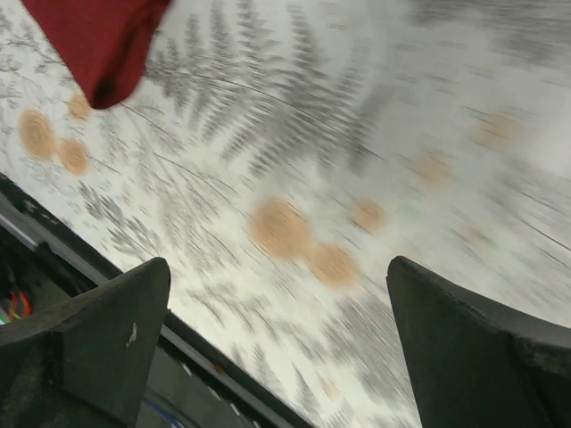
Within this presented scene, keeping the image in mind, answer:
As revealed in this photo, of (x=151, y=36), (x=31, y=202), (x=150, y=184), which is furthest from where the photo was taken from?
(x=31, y=202)

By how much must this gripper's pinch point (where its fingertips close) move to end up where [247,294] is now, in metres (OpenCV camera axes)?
(-0.024, 0.037, 0.120)

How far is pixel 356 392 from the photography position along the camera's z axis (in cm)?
25.8

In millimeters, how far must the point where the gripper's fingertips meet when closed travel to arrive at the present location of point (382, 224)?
95

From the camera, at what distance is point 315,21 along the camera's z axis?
0.680 feet

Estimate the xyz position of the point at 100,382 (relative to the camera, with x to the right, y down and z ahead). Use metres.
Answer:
(-0.045, 0.041, 0.092)

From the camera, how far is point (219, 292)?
10.95 inches

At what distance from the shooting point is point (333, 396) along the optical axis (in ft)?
0.87

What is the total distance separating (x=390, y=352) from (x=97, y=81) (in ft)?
0.81

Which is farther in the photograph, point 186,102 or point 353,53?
point 186,102

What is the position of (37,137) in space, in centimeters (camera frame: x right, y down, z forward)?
(-19.8, -6.1, 30.4)

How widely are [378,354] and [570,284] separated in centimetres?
11.2

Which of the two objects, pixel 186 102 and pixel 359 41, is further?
pixel 186 102

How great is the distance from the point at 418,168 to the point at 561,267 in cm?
8.6

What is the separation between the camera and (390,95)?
0.20 meters

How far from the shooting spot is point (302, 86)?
0.22 meters

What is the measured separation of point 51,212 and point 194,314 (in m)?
0.15

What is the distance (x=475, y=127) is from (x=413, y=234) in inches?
2.51

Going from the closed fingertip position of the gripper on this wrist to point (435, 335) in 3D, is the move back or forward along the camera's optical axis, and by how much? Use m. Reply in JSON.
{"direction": "back", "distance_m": 0.044}

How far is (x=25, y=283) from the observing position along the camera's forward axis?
346 millimetres

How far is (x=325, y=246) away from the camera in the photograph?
239 mm

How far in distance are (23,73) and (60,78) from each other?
0.04 m

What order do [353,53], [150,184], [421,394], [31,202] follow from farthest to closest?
1. [31,202]
2. [150,184]
3. [353,53]
4. [421,394]

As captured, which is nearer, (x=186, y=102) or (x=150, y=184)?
(x=186, y=102)

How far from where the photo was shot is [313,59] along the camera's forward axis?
0.697ft

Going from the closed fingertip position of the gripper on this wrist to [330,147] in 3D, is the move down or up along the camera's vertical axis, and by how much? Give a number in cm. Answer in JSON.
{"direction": "up", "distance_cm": 5.8}

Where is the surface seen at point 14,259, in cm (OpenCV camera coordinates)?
(-24.4, 4.1, 34.0)
